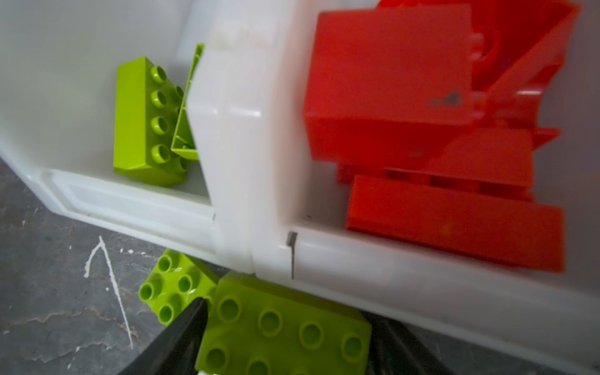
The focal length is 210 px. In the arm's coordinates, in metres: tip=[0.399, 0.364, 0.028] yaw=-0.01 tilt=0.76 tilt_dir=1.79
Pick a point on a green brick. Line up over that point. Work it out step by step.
Green brick: pixel (276, 331)
Spot straight below the gripper: (285, 307)
Error right in the picture ≈ 0.001 m
Error up in the picture ≈ -0.002 m
Picture right, in the arm's axes = (cos(yaw), sin(yaw)) = (cos(-0.01), sin(-0.01)) = (1.000, -0.010)
Picture up, in the arm's axes = (-sin(yaw), cos(yaw)) = (0.010, 1.000)
Move = error right · picture right + error up · picture up = 0.001 · (1.000, -0.010) + (-0.002) · (0.010, 1.000) = (0.001, -0.002) m
Goal = tip + move = (0.399, 0.364) + (0.001, -0.002) = (0.400, 0.362) m
Distance to move = √(0.001² + (-0.002)²) = 0.002 m
Already lined up (within 0.02 m)? 0.002 < 0.02, so yes
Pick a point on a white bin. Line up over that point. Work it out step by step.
White bin: pixel (267, 225)
Spot straight below the gripper: (285, 307)
Error right in the picture ≈ 0.003 m
Error up in the picture ≈ 0.030 m
Picture right, in the arm's axes = (cos(yaw), sin(yaw)) = (cos(-0.01), sin(-0.01)) = (1.000, -0.010)
Picture up, in the arm's axes = (-sin(yaw), cos(yaw)) = (0.010, 1.000)
Move = error right · picture right + error up · picture up = 0.003 · (1.000, -0.010) + 0.030 · (0.010, 1.000) = (0.003, 0.030) m
Goal = tip + move = (0.399, 0.364) + (0.003, 0.030) = (0.402, 0.394) m
Distance to move = √(0.003² + 0.030²) = 0.030 m
Already lined up (within 0.02 m)? 0.030 ≥ 0.02, so no
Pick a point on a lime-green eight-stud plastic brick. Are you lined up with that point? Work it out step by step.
Lime-green eight-stud plastic brick: pixel (148, 98)
Spot straight below the gripper: (285, 307)
Error right in the picture ≈ -0.073 m
Error up in the picture ≈ 0.100 m
Picture right, in the arm's axes = (cos(yaw), sin(yaw)) = (cos(-0.01), sin(-0.01)) = (1.000, -0.010)
Picture up, in the arm's axes = (-sin(yaw), cos(yaw)) = (0.010, 1.000)
Move = error right · picture right + error up · picture up = -0.073 · (1.000, -0.010) + 0.100 · (0.010, 1.000) = (-0.072, 0.101) m
Goal = tip + move = (0.399, 0.364) + (-0.072, 0.101) = (0.327, 0.465) m
Distance to move = √((-0.072)² + 0.101²) = 0.124 m
Lined up (within 0.02 m)? 0.124 ≥ 0.02, so no
